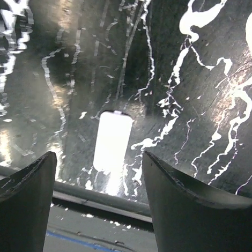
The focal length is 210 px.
Is the white lid located at (112, 141) less than 20 mm away from the gripper tips or not? Write 1 for yes and 0 for no.
Answer:
0
